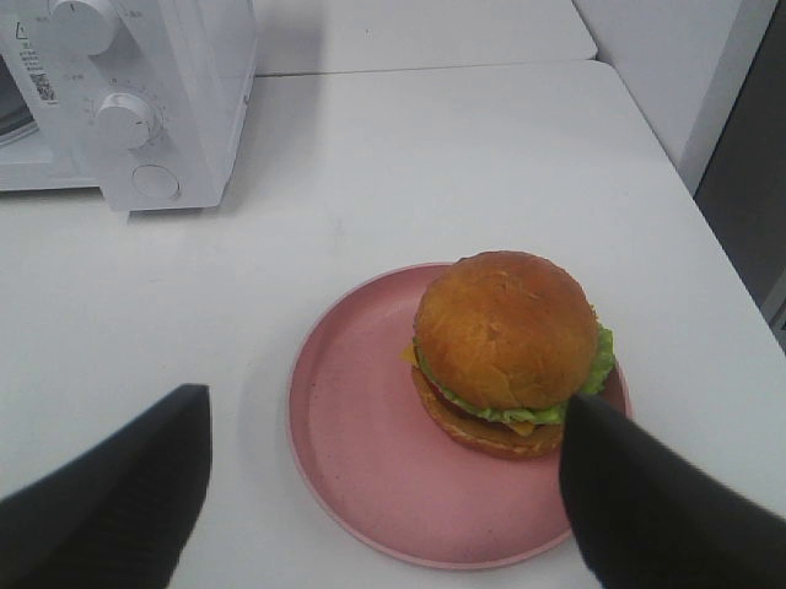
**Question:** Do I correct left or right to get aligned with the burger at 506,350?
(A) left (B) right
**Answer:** (B) right

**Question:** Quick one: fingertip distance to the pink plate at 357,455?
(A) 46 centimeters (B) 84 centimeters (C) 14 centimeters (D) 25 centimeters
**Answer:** (D) 25 centimeters

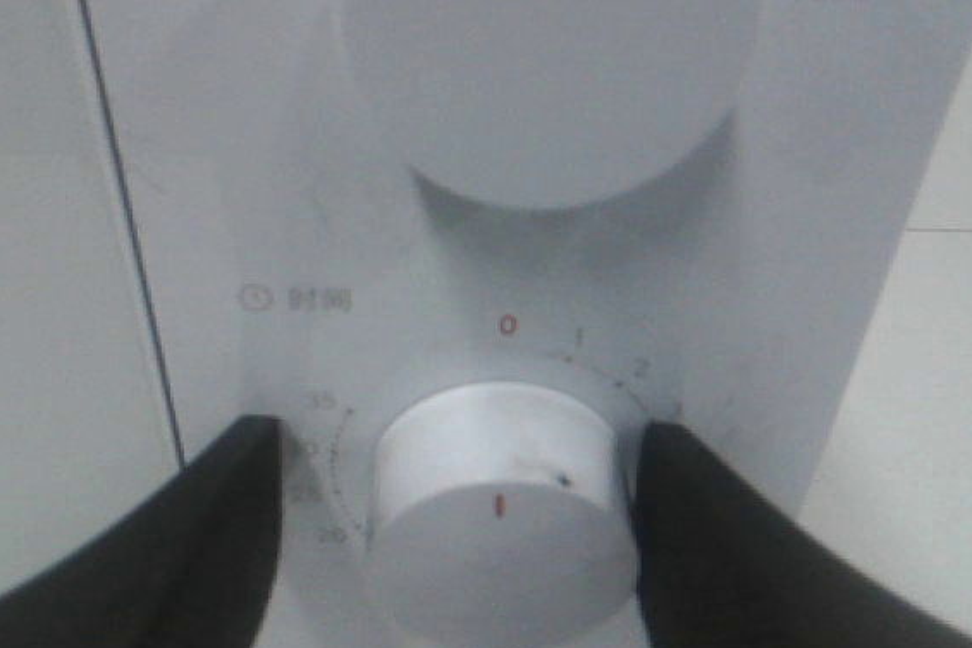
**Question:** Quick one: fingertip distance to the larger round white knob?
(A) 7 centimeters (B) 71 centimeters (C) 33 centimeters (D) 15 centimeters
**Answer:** (A) 7 centimeters

